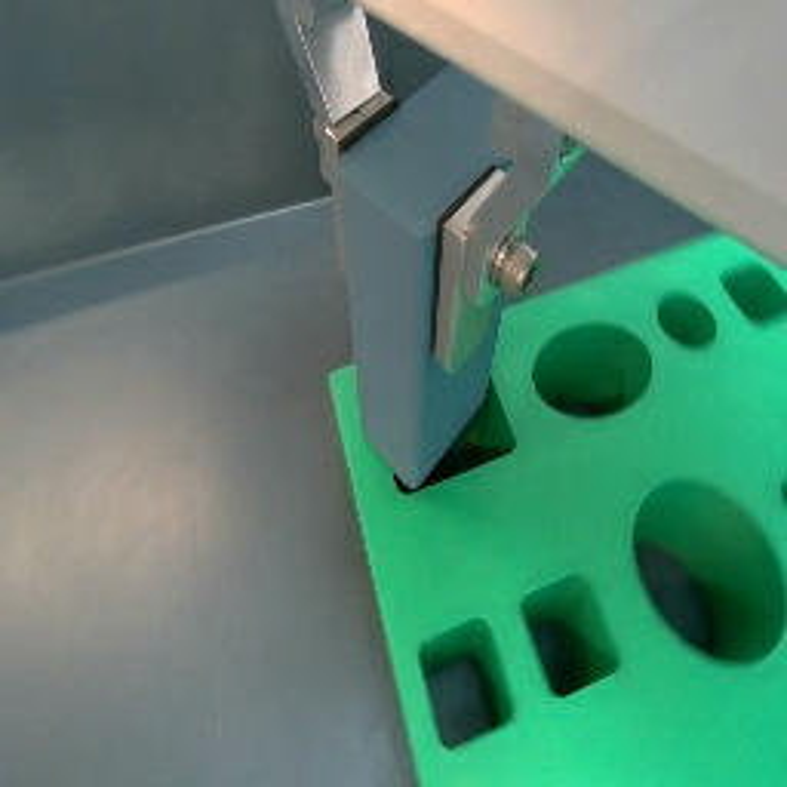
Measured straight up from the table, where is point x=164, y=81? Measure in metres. 0.073 m
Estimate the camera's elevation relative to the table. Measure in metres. 0.226 m
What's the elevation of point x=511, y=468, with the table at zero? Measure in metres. 0.049 m
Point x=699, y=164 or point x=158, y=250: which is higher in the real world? Point x=699, y=164
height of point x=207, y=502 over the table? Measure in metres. 0.000 m
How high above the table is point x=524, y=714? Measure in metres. 0.049 m
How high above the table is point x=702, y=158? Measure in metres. 0.186 m
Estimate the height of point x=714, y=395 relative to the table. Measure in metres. 0.050 m
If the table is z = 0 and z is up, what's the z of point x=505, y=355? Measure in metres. 0.049 m
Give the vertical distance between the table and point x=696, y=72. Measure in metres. 0.192 m
